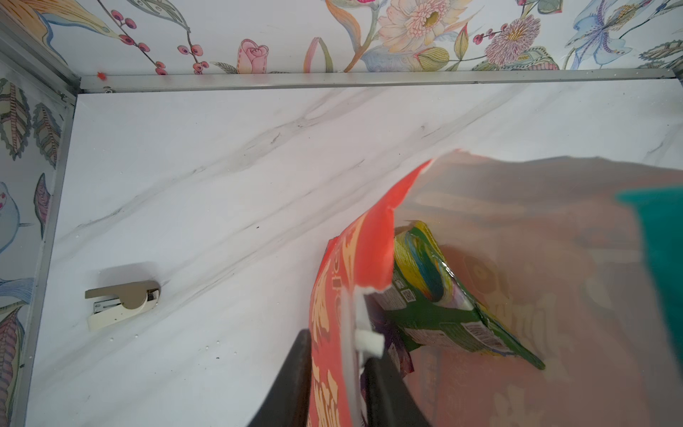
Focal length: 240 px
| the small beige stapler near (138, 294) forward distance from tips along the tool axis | 13.0 cm. |
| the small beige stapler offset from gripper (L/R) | Left by 21.6 cm. |
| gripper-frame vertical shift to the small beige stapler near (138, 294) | Down by 10.7 cm. |
